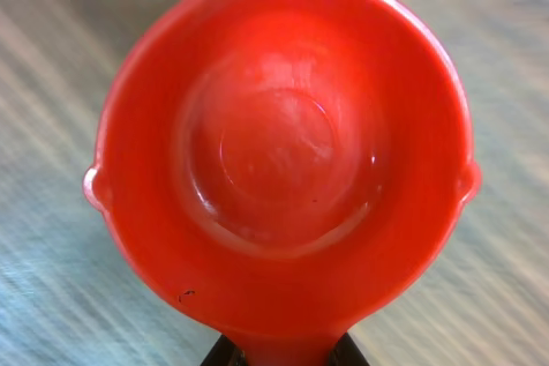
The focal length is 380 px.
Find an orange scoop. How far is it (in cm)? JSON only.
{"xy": [283, 179], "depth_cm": 9.6}
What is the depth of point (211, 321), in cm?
7.7
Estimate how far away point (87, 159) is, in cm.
10.5
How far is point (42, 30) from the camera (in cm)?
9.7
